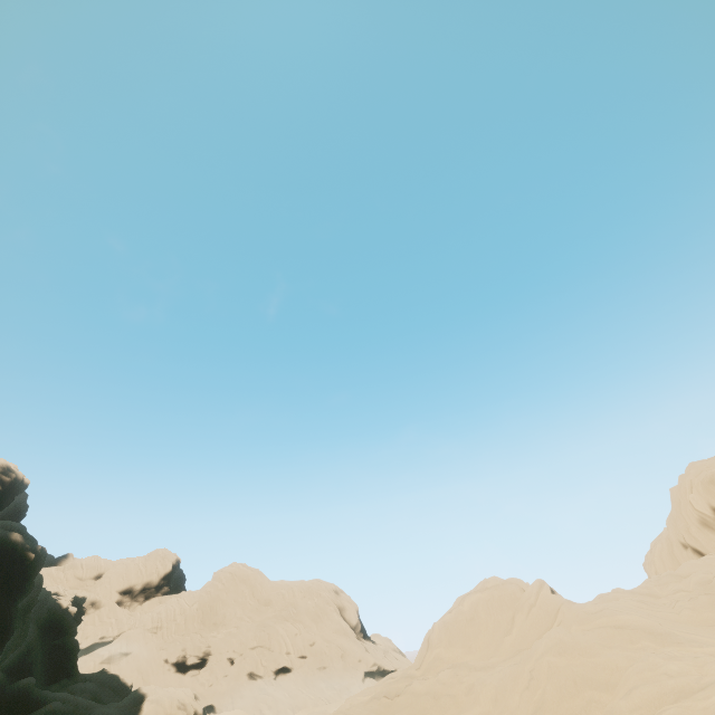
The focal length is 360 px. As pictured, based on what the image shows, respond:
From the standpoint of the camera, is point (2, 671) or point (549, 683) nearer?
point (549, 683)

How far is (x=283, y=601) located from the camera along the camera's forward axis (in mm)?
73062

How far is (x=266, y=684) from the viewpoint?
57.8 metres

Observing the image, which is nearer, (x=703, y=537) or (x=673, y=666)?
(x=673, y=666)

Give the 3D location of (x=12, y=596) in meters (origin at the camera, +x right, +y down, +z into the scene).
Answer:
(-26.84, 18.58, 27.84)

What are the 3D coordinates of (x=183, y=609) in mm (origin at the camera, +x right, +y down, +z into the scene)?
(-35716, 51795, 73500)

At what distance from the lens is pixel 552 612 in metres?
17.5

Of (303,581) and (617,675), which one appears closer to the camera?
(617,675)

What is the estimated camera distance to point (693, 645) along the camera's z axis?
12.6 m

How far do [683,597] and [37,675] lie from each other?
189ft

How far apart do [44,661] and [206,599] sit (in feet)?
130

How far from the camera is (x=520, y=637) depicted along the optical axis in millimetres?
18031

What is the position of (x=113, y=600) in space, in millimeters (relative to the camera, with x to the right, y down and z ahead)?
(-51723, 51486, 75750)

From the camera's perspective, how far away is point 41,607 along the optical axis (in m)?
40.0

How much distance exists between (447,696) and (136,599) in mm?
90274

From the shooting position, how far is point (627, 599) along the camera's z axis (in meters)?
19.1

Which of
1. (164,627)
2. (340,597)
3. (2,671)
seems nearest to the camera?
(2,671)

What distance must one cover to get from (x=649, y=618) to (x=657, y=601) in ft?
18.9

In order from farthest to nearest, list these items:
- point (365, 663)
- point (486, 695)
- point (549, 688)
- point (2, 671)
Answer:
1. point (365, 663)
2. point (2, 671)
3. point (486, 695)
4. point (549, 688)

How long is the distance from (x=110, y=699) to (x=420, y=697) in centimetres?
3859

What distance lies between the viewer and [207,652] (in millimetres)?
63844

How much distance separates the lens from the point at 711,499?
2356cm

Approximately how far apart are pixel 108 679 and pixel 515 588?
50.2 meters
